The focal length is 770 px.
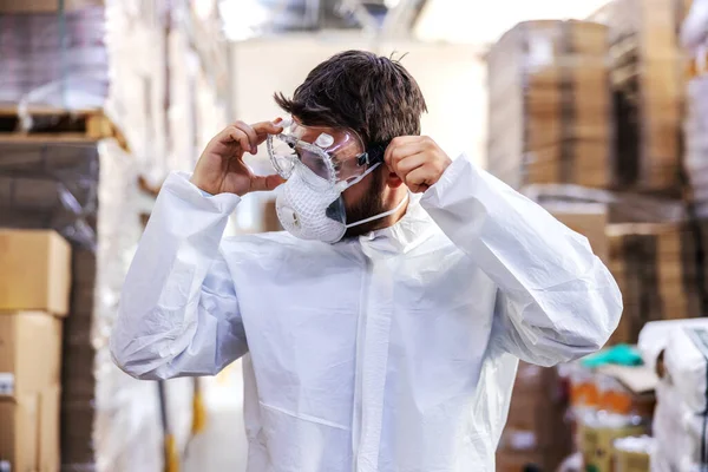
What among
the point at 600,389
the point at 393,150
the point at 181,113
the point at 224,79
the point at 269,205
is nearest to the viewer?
the point at 393,150

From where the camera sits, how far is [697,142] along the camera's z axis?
385cm

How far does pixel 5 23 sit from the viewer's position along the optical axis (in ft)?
8.27

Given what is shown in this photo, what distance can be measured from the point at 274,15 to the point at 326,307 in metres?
5.78

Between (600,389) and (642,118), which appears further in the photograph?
(642,118)

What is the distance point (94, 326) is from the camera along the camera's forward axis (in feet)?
8.20

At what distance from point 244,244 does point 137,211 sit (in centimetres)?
175

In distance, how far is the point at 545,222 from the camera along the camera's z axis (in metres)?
1.28

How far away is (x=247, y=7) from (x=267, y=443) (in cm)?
523

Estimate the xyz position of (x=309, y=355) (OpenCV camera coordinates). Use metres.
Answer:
(-0.08, 0.22, 1.39)

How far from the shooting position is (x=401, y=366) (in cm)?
137

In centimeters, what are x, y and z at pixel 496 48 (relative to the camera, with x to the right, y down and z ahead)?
(80, -106, 436)

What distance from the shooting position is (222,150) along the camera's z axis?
142 centimetres

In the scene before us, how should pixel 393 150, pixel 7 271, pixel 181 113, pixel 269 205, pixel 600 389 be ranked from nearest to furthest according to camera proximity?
pixel 393 150 < pixel 7 271 < pixel 600 389 < pixel 181 113 < pixel 269 205

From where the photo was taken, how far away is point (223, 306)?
4.75 feet

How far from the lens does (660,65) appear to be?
4094 millimetres

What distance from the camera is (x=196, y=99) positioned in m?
4.58

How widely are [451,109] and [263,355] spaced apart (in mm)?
5583

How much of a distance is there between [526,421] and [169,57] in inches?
95.0

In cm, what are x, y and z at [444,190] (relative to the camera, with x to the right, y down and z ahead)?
(15, -7, 127)

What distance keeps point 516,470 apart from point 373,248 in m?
2.62

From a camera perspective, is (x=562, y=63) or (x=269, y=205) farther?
(x=269, y=205)
